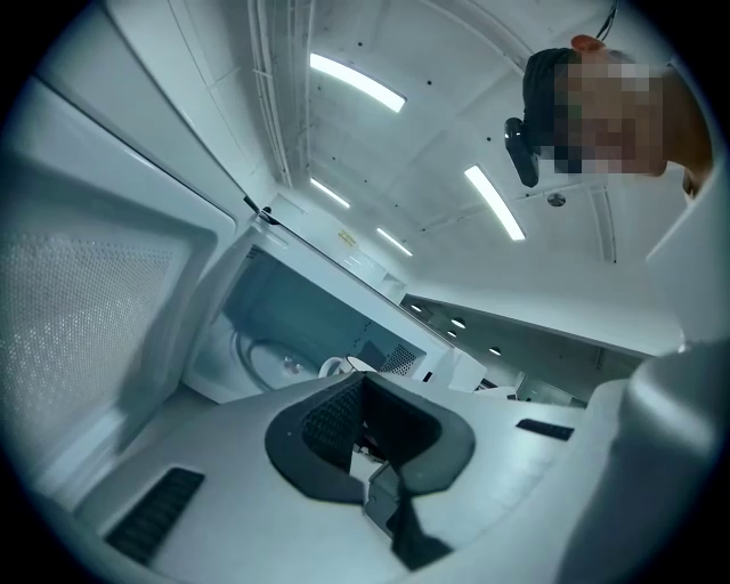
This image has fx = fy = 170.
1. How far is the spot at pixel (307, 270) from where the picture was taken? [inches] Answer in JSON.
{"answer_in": 6.9}
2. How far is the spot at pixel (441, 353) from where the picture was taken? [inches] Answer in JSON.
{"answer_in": 9.9}
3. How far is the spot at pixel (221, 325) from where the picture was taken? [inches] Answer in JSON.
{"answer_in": 9.5}
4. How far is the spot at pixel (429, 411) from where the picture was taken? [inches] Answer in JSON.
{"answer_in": 2.5}
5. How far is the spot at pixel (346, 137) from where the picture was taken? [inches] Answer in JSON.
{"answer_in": 118.5}
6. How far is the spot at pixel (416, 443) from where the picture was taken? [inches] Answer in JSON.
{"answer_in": 2.5}
